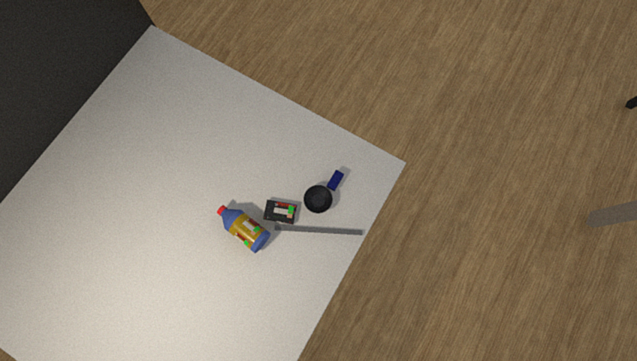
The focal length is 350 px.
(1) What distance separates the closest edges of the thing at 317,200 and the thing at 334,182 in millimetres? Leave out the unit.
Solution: 7
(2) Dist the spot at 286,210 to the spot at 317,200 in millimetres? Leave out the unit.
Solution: 97
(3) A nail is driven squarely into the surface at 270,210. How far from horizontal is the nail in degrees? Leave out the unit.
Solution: 90
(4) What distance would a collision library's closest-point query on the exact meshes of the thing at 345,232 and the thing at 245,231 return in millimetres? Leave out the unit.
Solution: 21
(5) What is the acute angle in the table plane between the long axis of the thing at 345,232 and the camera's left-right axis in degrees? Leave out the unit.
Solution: 3
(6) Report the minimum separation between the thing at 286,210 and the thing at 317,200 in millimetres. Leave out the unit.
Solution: 23
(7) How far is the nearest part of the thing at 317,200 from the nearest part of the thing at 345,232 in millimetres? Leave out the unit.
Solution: 42
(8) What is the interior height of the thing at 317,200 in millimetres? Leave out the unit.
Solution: 21
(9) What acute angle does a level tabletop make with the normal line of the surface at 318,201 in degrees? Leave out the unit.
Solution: 89
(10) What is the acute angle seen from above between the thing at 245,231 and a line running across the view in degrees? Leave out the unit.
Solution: 37
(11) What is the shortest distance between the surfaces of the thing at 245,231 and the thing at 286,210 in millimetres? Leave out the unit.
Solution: 21
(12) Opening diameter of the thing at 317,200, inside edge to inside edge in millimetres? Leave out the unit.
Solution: 81
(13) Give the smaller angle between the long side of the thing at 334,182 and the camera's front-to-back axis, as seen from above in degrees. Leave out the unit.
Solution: 31
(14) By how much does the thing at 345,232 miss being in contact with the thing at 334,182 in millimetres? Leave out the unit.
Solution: 111
